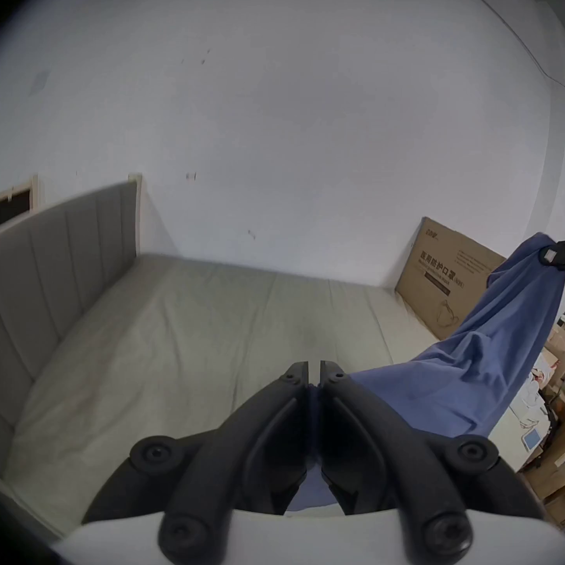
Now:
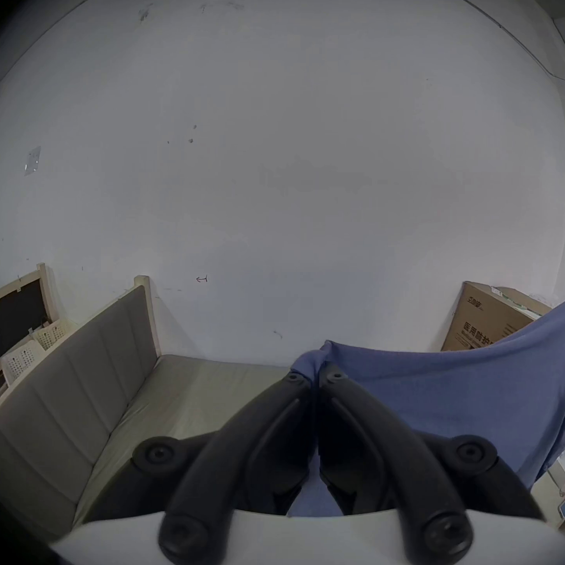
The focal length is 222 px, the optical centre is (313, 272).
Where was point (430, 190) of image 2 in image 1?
[399, 130]
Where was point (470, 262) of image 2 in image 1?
[430, 200]
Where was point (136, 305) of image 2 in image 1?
[128, 195]
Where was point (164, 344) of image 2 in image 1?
[144, 242]
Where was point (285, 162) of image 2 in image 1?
[279, 87]
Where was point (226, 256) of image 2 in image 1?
[216, 158]
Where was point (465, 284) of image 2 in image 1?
[424, 219]
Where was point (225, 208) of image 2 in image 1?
[222, 117]
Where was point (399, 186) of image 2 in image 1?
[372, 121]
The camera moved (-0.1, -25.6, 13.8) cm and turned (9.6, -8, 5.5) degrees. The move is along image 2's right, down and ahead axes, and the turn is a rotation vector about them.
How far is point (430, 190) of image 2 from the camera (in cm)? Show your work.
Match in image 1: (399, 130)
Lens distortion: too large to triangulate
Depth by eye ≈ 83.5 cm
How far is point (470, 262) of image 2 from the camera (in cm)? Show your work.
Match in image 1: (430, 200)
Lens distortion: too large to triangulate
Depth by eye ≈ 96.5 cm
